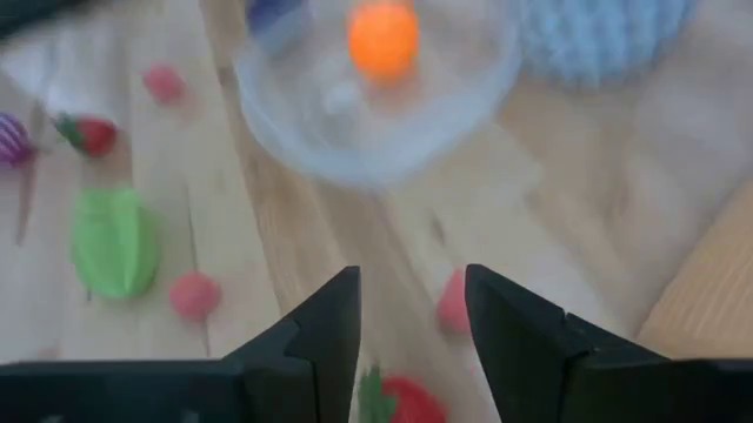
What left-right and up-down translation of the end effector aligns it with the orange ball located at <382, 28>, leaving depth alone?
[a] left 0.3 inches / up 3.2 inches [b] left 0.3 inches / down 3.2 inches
[a]
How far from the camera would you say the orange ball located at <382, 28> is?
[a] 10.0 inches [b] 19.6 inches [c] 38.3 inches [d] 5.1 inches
[a]
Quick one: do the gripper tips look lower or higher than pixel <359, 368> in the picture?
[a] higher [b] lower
[a]
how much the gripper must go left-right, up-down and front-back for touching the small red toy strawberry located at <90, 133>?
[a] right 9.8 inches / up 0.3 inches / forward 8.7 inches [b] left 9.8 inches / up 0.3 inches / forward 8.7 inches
[b]
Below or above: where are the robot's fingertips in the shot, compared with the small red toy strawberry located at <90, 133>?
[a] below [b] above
[a]
